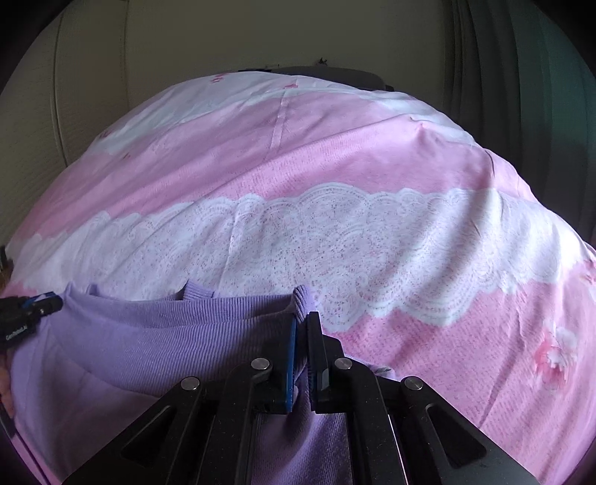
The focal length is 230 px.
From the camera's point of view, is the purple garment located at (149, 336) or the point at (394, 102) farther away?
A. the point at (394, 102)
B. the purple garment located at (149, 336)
A. the point at (394, 102)
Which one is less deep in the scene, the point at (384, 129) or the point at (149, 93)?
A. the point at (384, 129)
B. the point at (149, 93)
A. the point at (384, 129)
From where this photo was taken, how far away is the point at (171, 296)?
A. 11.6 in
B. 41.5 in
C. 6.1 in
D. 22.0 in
C. 6.1 in
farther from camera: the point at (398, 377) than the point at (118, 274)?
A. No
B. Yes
A. No
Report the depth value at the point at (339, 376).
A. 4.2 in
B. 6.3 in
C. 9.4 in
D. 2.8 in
D. 2.8 in
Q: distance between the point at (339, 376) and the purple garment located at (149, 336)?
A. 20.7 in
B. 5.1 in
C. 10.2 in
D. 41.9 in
B. 5.1 in
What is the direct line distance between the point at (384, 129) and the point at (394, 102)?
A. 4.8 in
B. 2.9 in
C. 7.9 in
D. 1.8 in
C. 7.9 in
